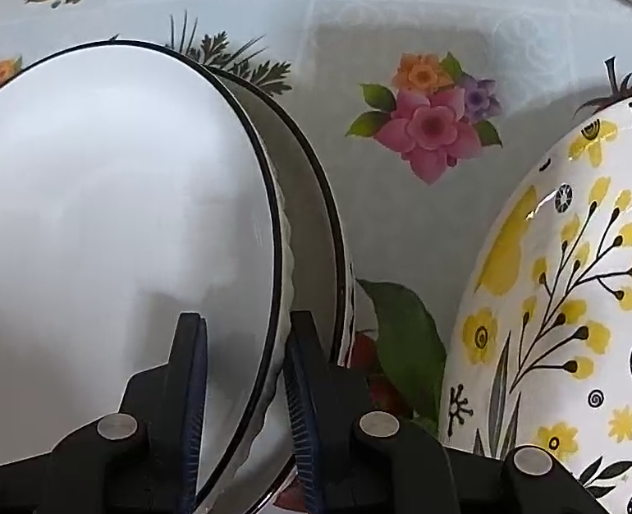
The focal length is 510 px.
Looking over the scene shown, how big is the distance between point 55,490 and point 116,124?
0.432ft

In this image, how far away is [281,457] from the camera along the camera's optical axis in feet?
0.38

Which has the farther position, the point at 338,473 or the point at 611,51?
the point at 611,51

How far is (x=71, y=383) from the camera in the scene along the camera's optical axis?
0.15 metres

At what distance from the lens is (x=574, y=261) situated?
0.15m

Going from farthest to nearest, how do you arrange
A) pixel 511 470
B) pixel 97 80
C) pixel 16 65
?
pixel 16 65
pixel 97 80
pixel 511 470

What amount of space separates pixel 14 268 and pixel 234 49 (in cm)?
13.7

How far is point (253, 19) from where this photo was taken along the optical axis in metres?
0.22

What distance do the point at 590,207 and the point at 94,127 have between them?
16.8 cm

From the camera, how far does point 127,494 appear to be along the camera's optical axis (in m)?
0.07

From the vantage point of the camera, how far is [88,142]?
164mm

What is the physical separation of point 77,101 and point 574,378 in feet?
0.64

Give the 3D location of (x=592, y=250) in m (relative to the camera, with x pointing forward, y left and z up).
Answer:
(0.149, -0.091, 0.000)

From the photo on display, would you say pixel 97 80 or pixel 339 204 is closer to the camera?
pixel 97 80

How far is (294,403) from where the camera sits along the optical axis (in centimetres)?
9.7

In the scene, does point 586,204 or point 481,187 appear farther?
point 481,187

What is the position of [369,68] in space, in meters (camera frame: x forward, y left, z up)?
(0.200, -0.024, 0.077)

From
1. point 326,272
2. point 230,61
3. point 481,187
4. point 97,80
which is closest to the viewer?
point 326,272

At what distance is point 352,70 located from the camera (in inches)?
7.90

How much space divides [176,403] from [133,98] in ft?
0.36

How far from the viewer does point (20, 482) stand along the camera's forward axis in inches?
2.55

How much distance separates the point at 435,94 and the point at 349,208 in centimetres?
5.9

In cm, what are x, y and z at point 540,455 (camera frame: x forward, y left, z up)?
(7.4, -3.8, -3.3)
